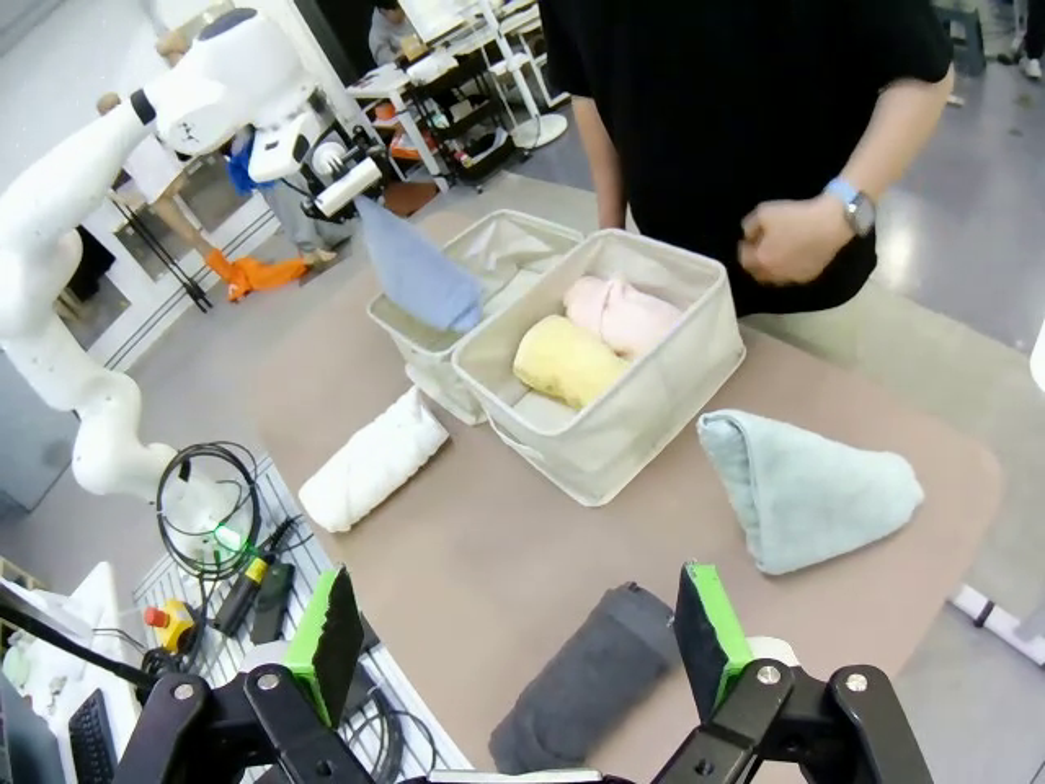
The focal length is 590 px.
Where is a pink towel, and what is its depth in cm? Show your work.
Position in the image: (614, 311)
Opposite edges: (604, 341), (633, 287)
Apparent size = √((633 − 604)² + (341 − 287)²) = 61 px
True size ≈ 7.8 cm
Distance = focal length × true size / apparent size = 590 × 7.8 / 61 = 75.4 cm
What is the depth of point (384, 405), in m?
0.91
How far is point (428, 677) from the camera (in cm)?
59.6
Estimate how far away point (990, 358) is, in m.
1.42
